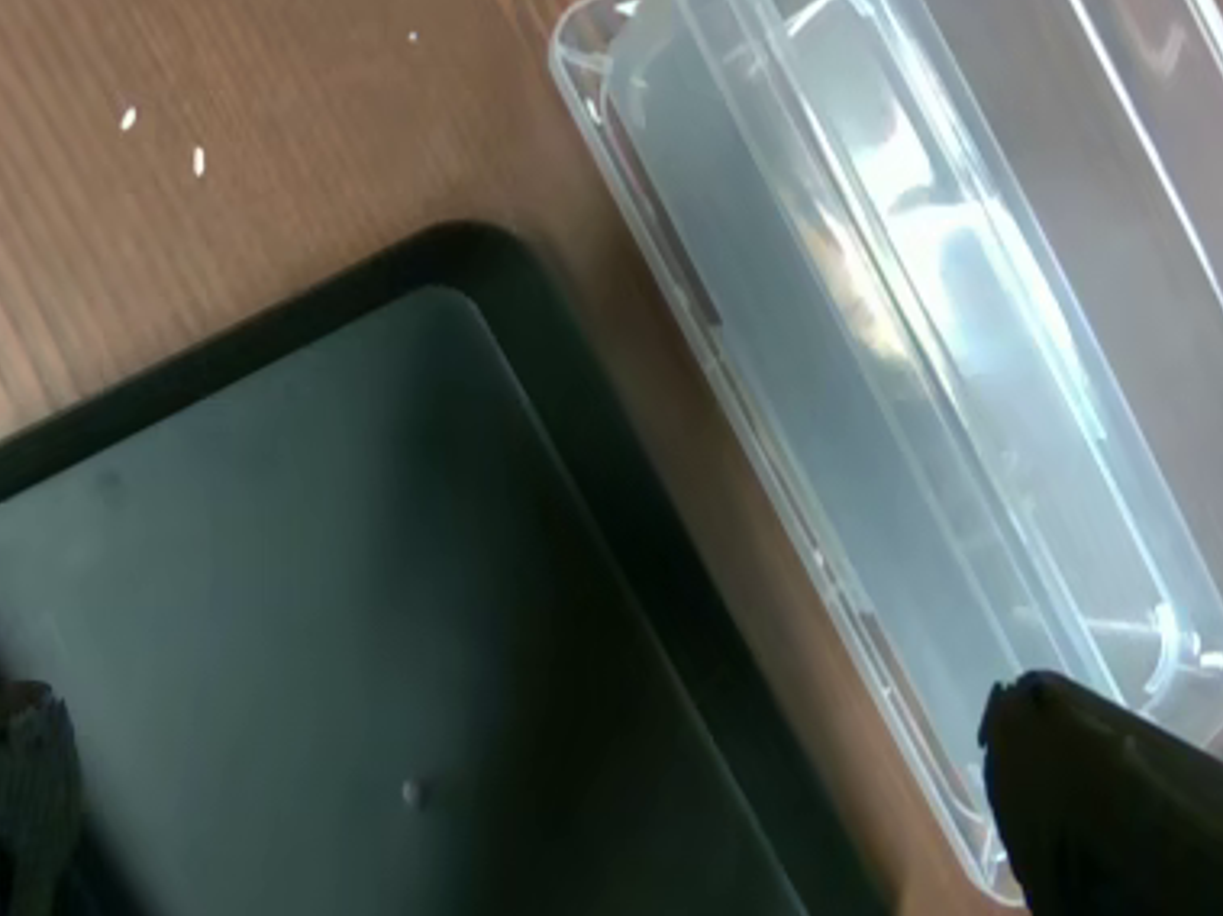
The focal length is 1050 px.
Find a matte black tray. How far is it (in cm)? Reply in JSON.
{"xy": [327, 556], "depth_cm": 29.2}
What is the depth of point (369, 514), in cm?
29.7
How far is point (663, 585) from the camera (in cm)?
31.8
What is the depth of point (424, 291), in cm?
30.9
